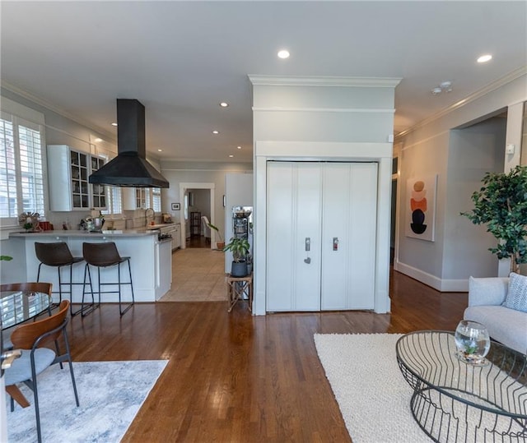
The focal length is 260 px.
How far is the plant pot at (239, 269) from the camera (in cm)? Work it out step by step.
Edges: (231, 269), (248, 269)
True size: about 24.5 cm
Size in the image = 248 - 231 = 17 px
Distance = focal length * true size / size in the image = 260 * 24.5 / 17 = 374.7 cm
